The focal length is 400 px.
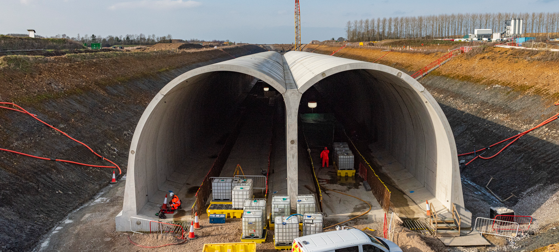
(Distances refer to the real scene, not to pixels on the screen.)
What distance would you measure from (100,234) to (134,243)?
1396 mm

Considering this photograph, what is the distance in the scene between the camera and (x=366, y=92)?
2597 centimetres

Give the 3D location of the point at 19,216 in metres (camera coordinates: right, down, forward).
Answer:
(-8.42, 2.95, 12.98)

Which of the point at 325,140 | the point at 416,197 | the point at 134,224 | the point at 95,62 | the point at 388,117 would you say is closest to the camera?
the point at 134,224

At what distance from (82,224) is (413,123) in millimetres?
13429

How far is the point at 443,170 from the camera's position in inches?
552

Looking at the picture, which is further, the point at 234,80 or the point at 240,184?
the point at 234,80

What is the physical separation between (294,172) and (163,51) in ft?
169

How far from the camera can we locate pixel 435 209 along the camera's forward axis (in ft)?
46.1

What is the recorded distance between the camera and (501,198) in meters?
15.8

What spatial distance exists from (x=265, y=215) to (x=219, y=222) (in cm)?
173

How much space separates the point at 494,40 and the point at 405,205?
5659 centimetres

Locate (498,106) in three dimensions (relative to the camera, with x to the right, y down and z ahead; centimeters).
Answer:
(1318, -114, 2418)

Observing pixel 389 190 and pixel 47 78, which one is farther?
pixel 47 78

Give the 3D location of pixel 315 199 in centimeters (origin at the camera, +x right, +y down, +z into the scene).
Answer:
(135, 277, 1506)

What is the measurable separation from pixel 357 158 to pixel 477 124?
854cm

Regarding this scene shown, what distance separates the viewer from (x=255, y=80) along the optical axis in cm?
6082

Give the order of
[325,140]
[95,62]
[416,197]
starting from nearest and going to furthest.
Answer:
[416,197] < [325,140] < [95,62]

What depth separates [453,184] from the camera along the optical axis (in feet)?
43.2

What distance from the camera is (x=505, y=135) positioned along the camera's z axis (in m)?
20.3

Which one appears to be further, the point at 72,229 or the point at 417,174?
the point at 417,174

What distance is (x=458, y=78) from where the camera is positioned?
34.2 meters

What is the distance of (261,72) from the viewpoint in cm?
1442
